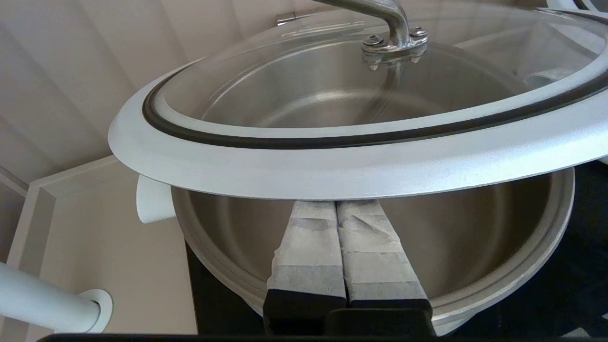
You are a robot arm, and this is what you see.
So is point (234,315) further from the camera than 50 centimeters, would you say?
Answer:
No
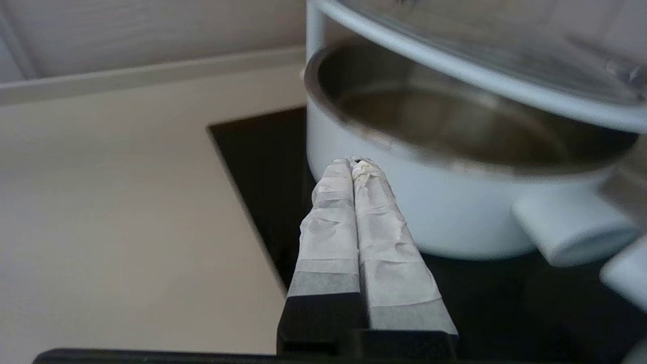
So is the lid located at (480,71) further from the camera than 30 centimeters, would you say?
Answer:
No
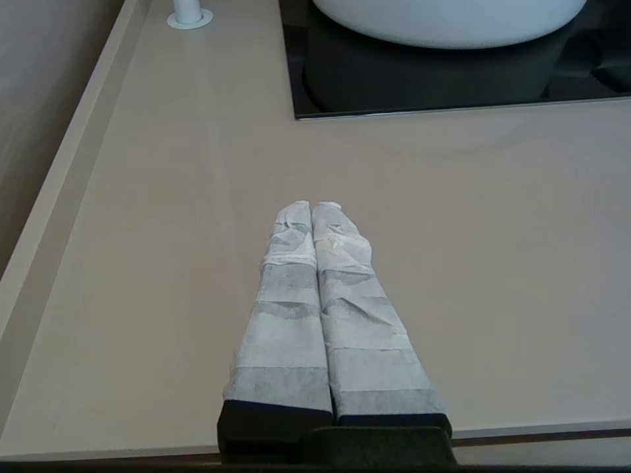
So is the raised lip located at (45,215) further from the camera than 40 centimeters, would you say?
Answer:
No
